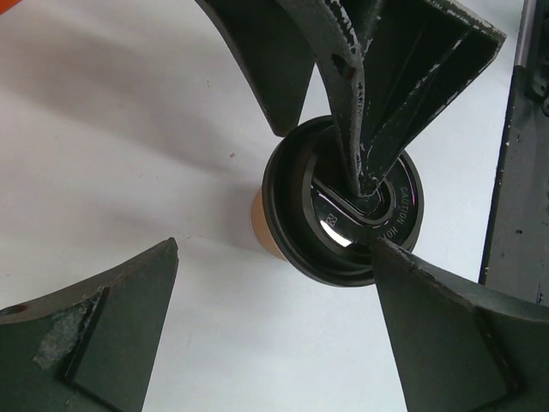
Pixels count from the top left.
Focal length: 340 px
(1) i need the depth for the spot at (166, 234)
Give it in meters. Answer in JSON.
Solution: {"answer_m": 0.235}
(2) i need the depth for the spot at (310, 21)
Give it in meters. Answer in JSON.
Solution: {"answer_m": 0.096}
(3) i need the depth for the spot at (476, 372)
Give it in meters. Answer in JSON.
Solution: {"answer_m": 0.072}
(4) i need the depth for the spot at (389, 285)
Give it in meters. Answer in JSON.
Solution: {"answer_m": 0.128}
(5) i need the depth for the spot at (273, 353)
Give it in meters. Answer in JSON.
Solution: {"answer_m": 0.241}
